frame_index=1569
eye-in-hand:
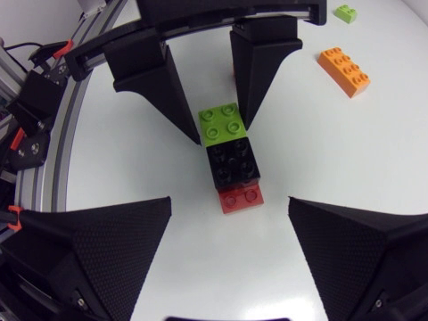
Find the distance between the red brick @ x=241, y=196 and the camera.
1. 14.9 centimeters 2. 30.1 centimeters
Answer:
1. 14.9 centimeters
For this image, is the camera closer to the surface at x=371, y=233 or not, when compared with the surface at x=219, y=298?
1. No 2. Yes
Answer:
2. Yes
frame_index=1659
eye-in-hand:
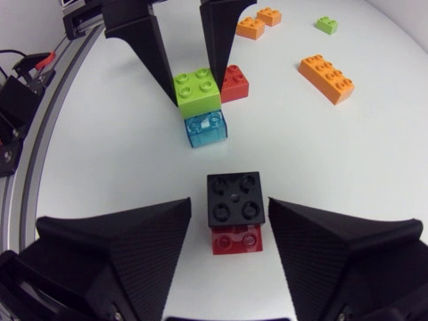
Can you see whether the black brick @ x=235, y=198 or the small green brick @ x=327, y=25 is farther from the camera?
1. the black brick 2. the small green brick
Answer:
2. the small green brick
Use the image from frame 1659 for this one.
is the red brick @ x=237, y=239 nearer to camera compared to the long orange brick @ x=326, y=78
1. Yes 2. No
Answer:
1. Yes
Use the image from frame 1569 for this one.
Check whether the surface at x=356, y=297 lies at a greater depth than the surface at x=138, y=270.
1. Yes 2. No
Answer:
2. No
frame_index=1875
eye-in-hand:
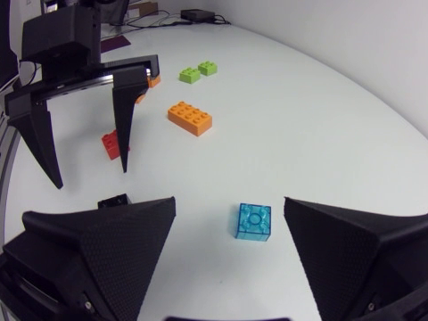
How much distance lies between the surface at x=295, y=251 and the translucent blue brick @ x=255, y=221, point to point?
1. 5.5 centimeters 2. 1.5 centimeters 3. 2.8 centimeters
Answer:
1. 5.5 centimeters
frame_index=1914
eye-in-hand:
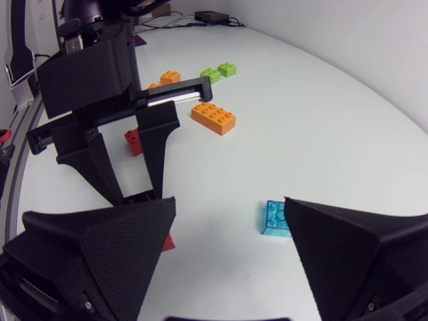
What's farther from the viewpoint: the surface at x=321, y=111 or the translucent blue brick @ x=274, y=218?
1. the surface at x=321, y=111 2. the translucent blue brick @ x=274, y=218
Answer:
1. the surface at x=321, y=111
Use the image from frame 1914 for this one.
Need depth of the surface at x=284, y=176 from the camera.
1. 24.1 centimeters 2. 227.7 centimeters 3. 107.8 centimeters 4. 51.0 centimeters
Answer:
1. 24.1 centimeters
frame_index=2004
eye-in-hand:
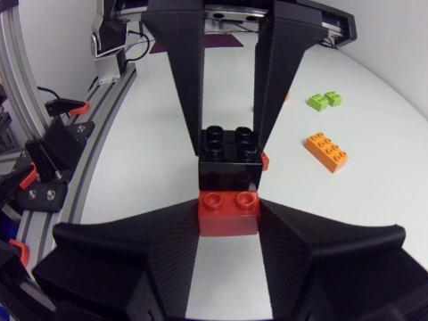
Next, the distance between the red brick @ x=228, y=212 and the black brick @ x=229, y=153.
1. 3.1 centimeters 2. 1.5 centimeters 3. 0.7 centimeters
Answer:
1. 3.1 centimeters
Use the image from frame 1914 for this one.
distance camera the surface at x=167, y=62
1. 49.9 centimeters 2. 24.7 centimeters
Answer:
1. 49.9 centimeters
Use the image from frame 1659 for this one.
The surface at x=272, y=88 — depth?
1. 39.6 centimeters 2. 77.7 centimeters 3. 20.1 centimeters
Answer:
3. 20.1 centimeters
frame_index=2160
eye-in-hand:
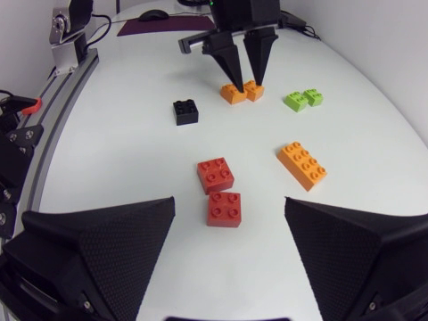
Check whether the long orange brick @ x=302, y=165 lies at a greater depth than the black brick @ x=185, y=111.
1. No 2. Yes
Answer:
1. No
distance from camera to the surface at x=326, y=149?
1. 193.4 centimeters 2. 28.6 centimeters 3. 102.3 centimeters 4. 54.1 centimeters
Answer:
2. 28.6 centimeters
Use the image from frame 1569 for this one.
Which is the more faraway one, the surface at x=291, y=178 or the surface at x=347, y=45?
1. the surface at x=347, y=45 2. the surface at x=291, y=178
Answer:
1. the surface at x=347, y=45
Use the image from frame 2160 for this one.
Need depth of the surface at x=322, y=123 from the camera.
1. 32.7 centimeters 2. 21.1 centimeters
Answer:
1. 32.7 centimeters
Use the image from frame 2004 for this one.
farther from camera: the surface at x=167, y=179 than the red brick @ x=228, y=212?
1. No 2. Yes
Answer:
2. Yes
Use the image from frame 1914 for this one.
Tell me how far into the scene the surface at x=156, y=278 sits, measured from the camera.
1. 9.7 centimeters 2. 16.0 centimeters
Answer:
2. 16.0 centimeters
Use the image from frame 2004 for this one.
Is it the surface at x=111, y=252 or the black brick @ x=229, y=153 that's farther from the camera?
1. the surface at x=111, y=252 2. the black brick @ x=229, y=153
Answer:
2. the black brick @ x=229, y=153
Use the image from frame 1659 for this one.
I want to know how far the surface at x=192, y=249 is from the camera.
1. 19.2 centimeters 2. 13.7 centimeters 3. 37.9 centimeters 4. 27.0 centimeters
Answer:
2. 13.7 centimeters
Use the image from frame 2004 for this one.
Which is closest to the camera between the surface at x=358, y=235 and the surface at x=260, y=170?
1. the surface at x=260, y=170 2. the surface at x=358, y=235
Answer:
2. the surface at x=358, y=235
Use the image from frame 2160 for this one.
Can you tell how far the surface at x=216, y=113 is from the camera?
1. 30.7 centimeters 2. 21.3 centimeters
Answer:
1. 30.7 centimeters
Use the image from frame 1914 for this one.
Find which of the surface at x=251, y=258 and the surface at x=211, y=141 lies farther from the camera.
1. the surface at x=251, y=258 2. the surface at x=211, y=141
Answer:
2. the surface at x=211, y=141
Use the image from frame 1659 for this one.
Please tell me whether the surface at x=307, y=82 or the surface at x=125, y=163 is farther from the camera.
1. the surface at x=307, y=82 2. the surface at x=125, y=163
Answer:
1. the surface at x=307, y=82
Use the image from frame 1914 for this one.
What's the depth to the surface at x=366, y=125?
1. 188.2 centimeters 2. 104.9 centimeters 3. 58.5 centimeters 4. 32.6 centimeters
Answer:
4. 32.6 centimeters
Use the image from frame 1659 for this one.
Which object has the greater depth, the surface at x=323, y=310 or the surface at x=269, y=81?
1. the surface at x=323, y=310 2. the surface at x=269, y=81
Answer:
2. the surface at x=269, y=81
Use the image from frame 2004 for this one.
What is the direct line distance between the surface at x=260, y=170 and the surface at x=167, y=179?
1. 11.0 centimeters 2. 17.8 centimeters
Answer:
2. 17.8 centimeters
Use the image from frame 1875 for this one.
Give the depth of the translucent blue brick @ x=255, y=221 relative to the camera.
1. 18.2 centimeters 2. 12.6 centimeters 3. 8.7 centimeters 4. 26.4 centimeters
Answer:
1. 18.2 centimeters
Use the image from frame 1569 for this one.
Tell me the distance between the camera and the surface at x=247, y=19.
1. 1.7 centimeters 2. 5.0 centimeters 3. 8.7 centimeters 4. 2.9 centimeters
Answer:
3. 8.7 centimeters
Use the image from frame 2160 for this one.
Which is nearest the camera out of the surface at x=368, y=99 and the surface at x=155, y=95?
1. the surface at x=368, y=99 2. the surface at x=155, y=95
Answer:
2. the surface at x=155, y=95
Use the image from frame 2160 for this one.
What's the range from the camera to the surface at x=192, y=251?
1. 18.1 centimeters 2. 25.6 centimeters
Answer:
1. 18.1 centimeters
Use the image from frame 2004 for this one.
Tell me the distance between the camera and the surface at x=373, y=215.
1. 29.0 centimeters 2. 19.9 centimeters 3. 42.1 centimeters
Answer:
2. 19.9 centimeters
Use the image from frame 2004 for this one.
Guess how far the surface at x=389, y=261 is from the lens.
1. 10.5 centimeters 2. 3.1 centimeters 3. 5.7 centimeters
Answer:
2. 3.1 centimeters
